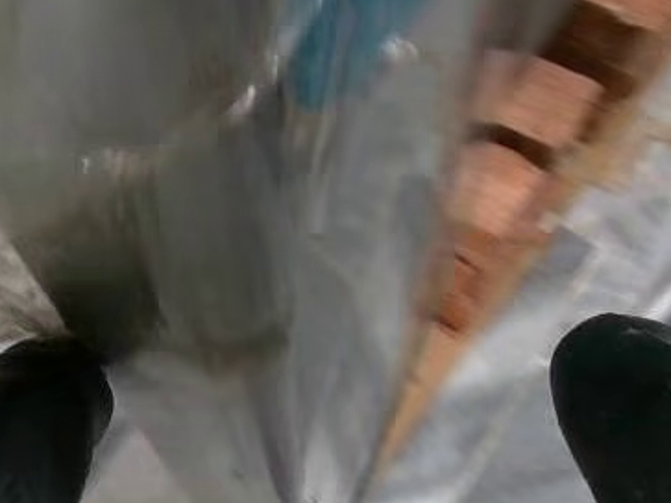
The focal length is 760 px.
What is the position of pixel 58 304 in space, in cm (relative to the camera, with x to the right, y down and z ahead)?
(-3.0, 0.6, 7.9)

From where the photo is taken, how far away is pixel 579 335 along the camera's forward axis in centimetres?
10.3

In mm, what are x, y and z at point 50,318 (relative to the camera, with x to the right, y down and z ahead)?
(-31, 7, 80)

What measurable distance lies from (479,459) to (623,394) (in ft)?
2.294

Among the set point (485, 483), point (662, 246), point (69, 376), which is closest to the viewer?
point (69, 376)

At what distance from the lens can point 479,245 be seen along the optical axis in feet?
2.251

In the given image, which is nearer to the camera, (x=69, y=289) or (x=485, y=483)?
(x=69, y=289)

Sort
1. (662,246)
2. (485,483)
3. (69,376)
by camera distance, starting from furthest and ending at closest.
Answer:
(662,246) → (485,483) → (69,376)

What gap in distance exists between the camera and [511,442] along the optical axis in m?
0.760

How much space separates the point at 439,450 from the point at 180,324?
70.7cm

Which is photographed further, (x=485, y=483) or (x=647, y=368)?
(x=485, y=483)

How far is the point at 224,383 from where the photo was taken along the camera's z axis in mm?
97

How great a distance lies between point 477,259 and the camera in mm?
702

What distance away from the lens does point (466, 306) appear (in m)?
0.768

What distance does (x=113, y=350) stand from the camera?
0.281 feet

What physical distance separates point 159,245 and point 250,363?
0.085 ft

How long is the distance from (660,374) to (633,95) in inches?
33.78

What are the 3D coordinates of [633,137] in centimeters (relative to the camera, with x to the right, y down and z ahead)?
(36.2, -13.7, 96.4)

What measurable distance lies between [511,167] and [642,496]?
0.648 m

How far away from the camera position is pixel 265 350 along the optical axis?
0.095m

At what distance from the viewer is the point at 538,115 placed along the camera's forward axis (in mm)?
725
